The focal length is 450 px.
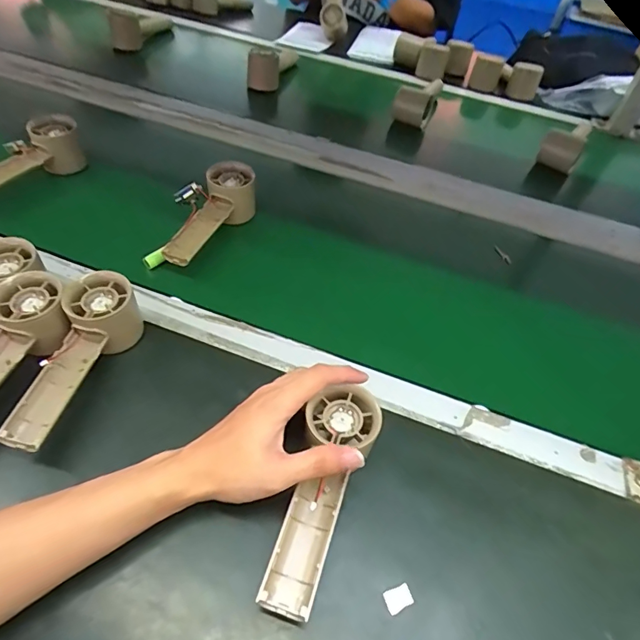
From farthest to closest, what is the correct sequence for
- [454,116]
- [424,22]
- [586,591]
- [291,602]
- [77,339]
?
[424,22], [454,116], [77,339], [586,591], [291,602]

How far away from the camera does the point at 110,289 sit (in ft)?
1.331

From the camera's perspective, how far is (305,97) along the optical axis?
109.6 centimetres

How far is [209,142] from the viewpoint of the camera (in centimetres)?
70.2

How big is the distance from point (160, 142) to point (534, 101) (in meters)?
0.718

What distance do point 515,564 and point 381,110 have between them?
118.2 cm

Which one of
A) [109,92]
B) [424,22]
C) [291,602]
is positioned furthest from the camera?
[424,22]

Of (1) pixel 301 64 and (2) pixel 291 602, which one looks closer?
(2) pixel 291 602

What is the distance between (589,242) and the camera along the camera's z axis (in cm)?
61.3

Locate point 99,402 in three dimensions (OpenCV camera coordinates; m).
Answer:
(-0.194, 0.073, 0.394)

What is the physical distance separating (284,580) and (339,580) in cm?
4.2

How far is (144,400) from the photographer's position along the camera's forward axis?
40.8cm

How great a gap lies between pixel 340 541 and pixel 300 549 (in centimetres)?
3.2

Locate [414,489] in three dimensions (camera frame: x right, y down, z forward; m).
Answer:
(0.072, 0.130, 0.344)

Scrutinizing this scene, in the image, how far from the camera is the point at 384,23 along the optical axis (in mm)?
1171

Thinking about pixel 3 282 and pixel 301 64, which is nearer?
pixel 3 282

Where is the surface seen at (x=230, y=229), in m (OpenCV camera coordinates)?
(-0.110, -0.112, 0.554)

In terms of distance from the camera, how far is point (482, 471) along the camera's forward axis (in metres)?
0.366

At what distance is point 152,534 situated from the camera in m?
0.314

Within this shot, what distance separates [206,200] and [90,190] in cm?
25.9

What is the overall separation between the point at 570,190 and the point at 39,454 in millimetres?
1012

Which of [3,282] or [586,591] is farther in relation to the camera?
[3,282]

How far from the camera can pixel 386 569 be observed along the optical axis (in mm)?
318
